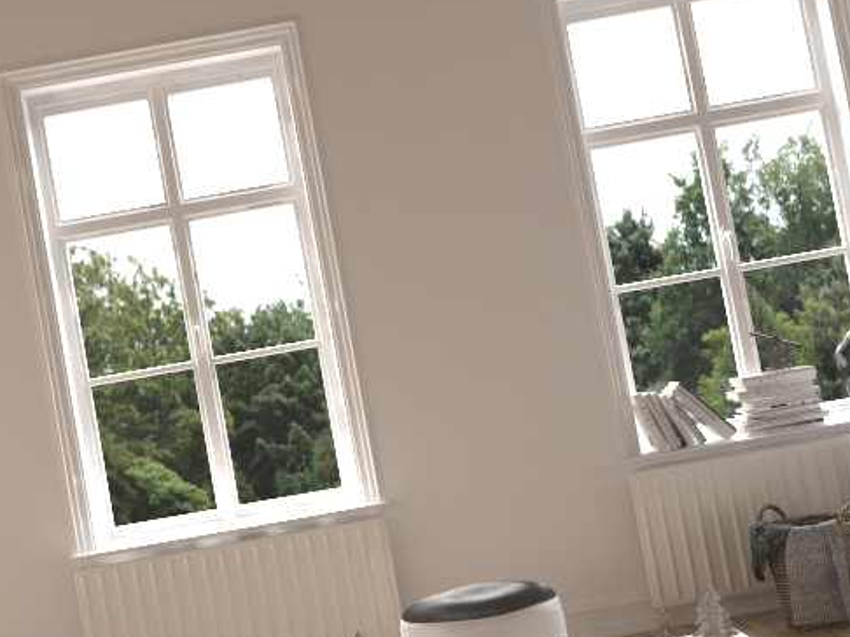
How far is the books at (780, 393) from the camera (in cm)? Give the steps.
Endpoints: (730, 396), (820, 392)
Physical size ~ 35.4 cm
Size in pixels = sqrt((820 - 730)**2 + (396 - 392)**2) = 90 px
Focal length ~ 1550 px
Distance = focal length * physical size / size in pixels = 1550 * 35.4 / 90 = 609.7 cm
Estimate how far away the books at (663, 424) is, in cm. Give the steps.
Endpoints: (647, 392), (677, 448)
Physical size ~ 25.3 cm
Size in pixels = sqrt((677 - 647)**2 + (448 - 392)**2) = 64 px
Distance = focal length * physical size / size in pixels = 1550 * 25.3 / 64 = 612.7 cm
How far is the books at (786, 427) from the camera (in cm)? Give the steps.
Endpoints: (747, 433), (823, 421)
Physical size ~ 30.4 cm
Size in pixels = sqrt((823 - 747)**2 + (433 - 421)**2) = 77 px
Distance = focal length * physical size / size in pixels = 1550 * 30.4 / 77 = 611.9 cm
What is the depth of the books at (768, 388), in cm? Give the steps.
Endpoints: (728, 393), (816, 384)
Physical size ~ 35.1 cm
Size in pixels = sqrt((816 - 728)**2 + (393 - 384)**2) = 88 px
Distance = focal length * physical size / size in pixels = 1550 * 35.1 / 88 = 618.2 cm
